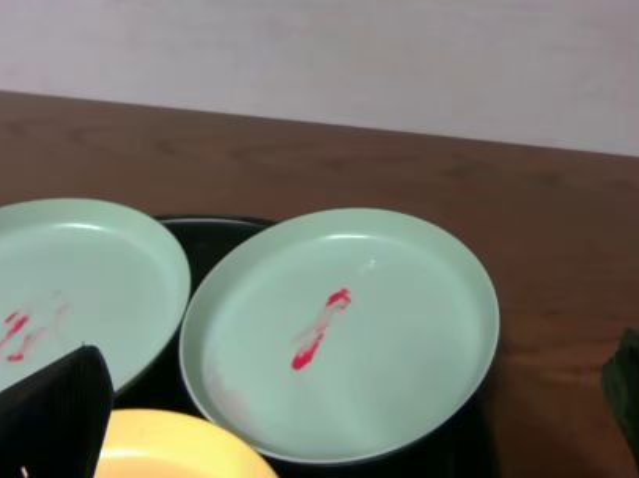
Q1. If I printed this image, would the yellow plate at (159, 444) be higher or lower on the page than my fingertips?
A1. The yellow plate at (159, 444) is lower in the image.

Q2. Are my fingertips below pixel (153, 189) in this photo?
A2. Yes.

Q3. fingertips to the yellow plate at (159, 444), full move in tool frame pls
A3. It's 8.9 cm left, 13.7 cm down and 9.7 cm forward in the gripper's frame.

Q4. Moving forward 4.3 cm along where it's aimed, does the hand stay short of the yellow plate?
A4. yes

